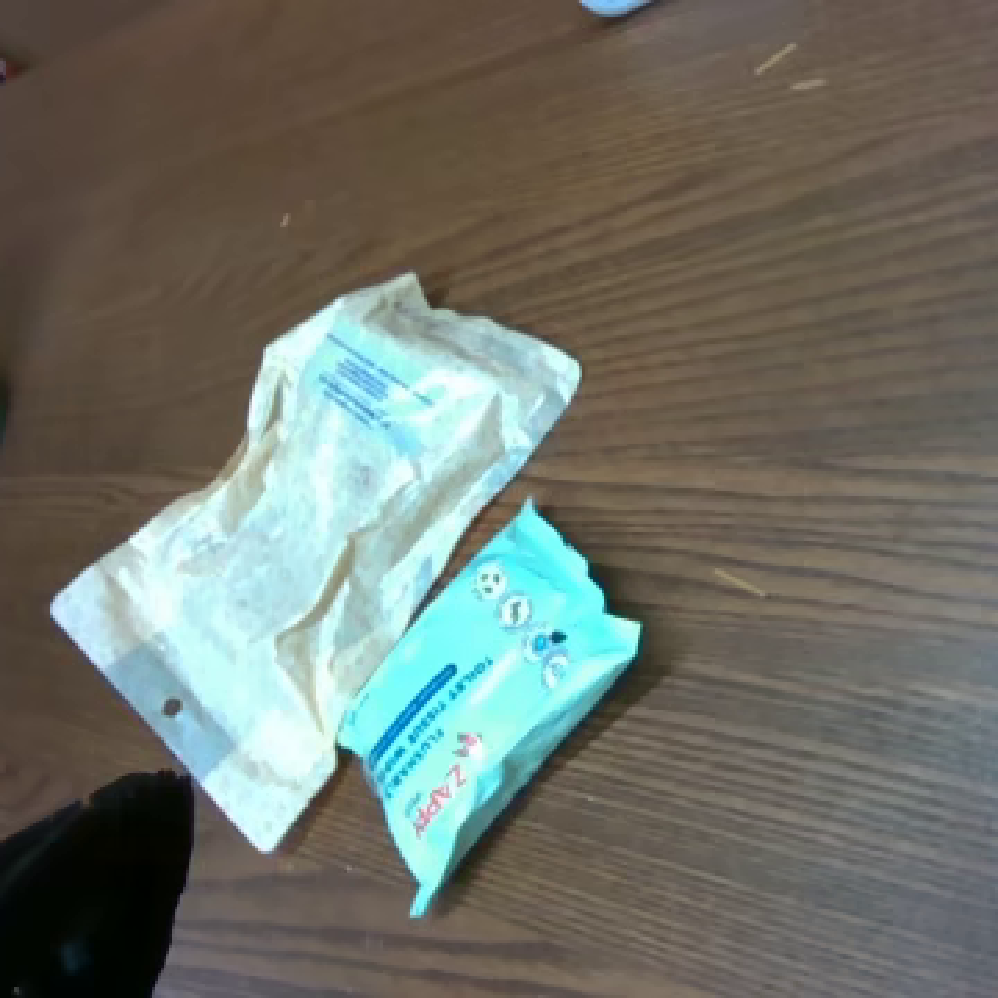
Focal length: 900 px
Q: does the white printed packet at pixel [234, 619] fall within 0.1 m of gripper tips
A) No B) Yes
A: A) No
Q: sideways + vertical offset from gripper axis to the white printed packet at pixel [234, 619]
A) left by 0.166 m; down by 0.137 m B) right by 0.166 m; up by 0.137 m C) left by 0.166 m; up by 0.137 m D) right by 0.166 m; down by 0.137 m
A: A) left by 0.166 m; down by 0.137 m
